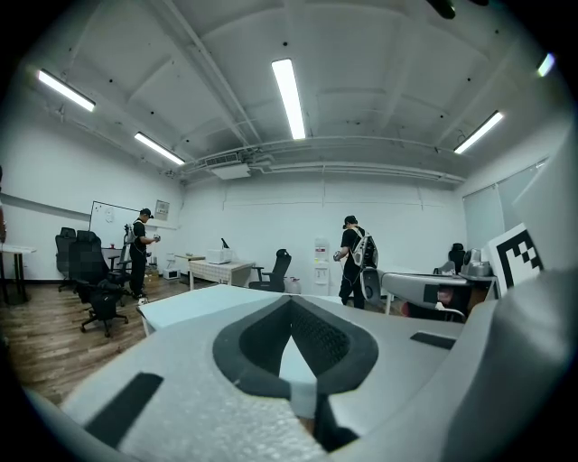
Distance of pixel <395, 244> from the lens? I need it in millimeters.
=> Around 2505mm.
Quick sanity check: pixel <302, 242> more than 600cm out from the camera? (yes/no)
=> no
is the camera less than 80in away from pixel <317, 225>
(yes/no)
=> no
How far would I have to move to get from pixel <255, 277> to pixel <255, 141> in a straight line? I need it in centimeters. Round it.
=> It's about 317cm.
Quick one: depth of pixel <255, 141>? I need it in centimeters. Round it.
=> Looks like 279cm.
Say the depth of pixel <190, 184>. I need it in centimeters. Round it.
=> Estimated at 390cm.
